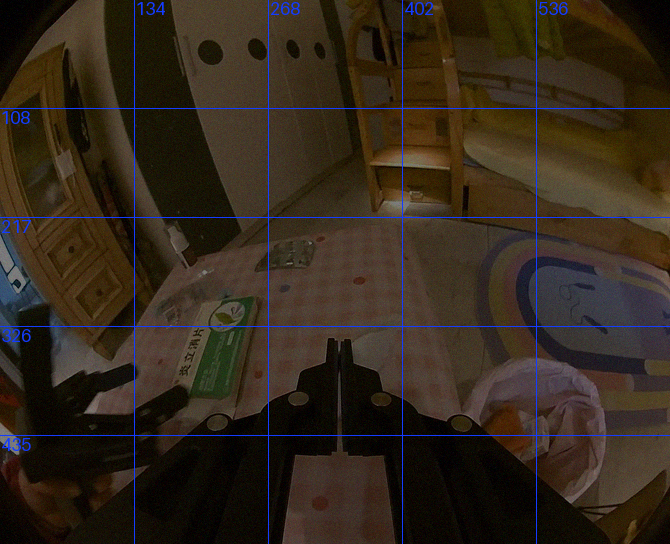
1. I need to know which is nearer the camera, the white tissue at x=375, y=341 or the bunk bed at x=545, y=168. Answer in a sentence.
Looking at the white tissue at x=375, y=341 and the bunk bed at x=545, y=168, what sits nearer the lens is the white tissue.
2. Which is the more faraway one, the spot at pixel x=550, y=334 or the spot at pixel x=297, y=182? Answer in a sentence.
Between the spot at pixel x=550, y=334 and the spot at pixel x=297, y=182, the one lying at greater depth is the spot at pixel x=297, y=182.
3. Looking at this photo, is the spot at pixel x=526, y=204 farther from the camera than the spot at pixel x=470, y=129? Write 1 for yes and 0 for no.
0
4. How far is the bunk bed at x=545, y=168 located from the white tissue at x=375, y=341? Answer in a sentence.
The bunk bed at x=545, y=168 and the white tissue at x=375, y=341 sit about 112.0cm from each other.
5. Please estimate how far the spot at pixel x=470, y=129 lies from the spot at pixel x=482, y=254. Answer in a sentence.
As the crow flies, the spot at pixel x=470, y=129 to the spot at pixel x=482, y=254 is 71.5cm.
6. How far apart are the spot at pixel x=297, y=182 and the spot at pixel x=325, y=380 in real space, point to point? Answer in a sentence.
The Euclidean distance from the spot at pixel x=297, y=182 to the spot at pixel x=325, y=380 measures 177.1cm.
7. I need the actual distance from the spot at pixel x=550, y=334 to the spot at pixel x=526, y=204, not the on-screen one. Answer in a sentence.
The spot at pixel x=550, y=334 and the spot at pixel x=526, y=204 sit about 63.2cm from each other.
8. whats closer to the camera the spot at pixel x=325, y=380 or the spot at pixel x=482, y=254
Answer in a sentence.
Of the spot at pixel x=325, y=380 and the spot at pixel x=482, y=254, the lower depth value goes to the spot at pixel x=325, y=380.
